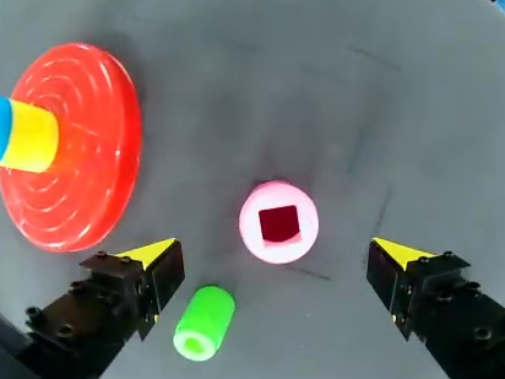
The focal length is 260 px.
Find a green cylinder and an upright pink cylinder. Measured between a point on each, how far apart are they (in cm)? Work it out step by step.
Green cylinder: at (204, 321), depth: about 11.1 cm
Upright pink cylinder: at (277, 217), depth: about 11.1 cm
Difference across the image: about 7.3 cm
Depth difference = 11.1 - 11.1 = 0.0 cm
Total distance = sqrt(difference across the image^2 + depth difference^2) = sqrt(7.3^2 + 0.0^2) = 7.3 cm
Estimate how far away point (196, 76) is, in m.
0.171
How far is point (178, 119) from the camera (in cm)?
16.6
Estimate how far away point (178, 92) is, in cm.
16.9
